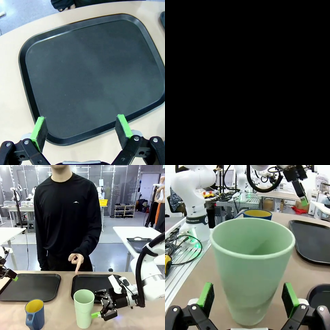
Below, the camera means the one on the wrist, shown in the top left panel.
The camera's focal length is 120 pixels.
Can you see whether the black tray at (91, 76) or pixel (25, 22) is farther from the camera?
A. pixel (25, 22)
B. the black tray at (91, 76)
A.
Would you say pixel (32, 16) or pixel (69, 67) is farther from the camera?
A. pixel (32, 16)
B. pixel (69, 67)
A.
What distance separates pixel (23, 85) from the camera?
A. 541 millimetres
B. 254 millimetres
B.
